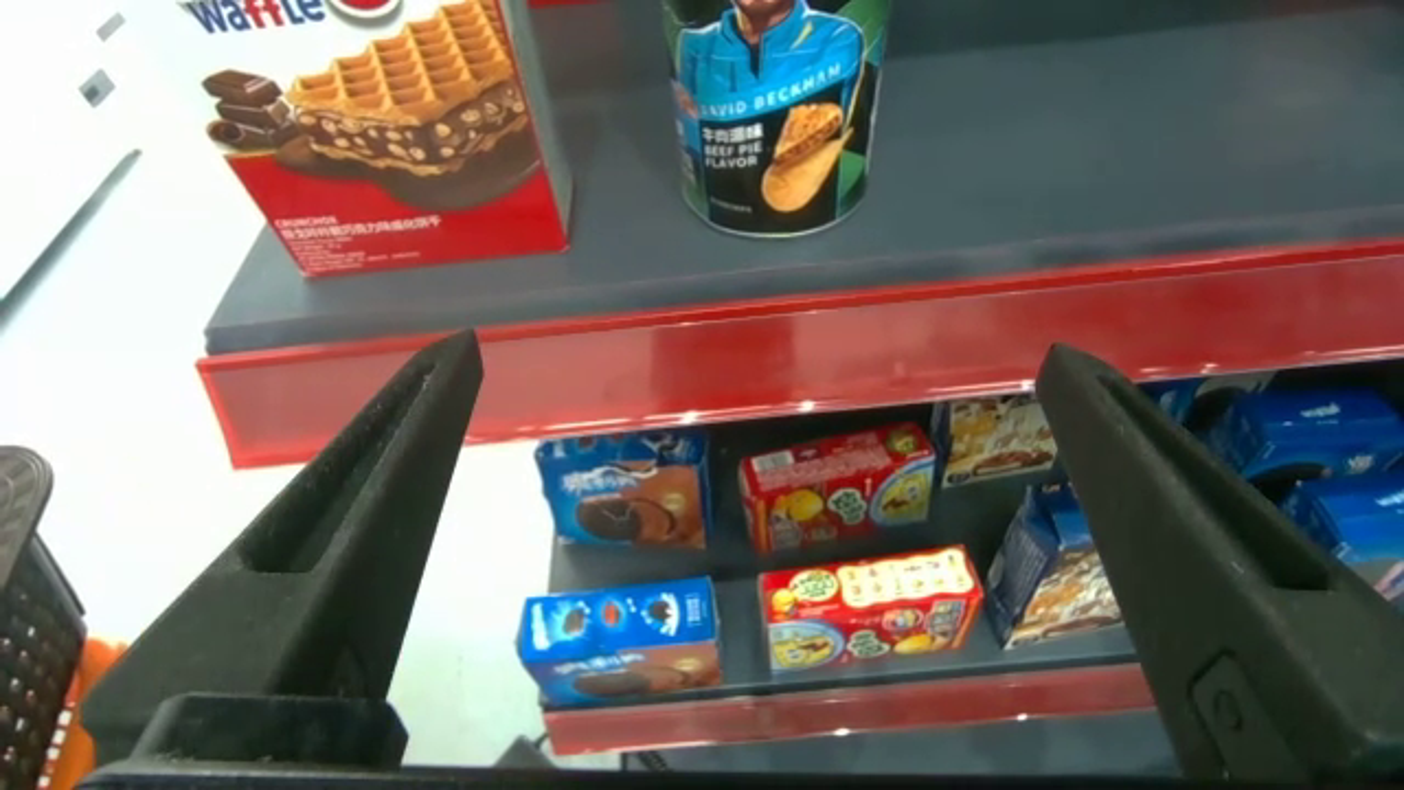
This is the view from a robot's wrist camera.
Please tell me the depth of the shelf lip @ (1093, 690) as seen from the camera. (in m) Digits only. 0.528
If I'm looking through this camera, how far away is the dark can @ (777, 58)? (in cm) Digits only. 19.8
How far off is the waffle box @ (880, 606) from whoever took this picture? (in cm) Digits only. 48.3
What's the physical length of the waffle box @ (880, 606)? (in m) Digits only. 0.146
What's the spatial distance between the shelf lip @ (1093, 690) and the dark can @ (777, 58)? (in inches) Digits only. 20.7
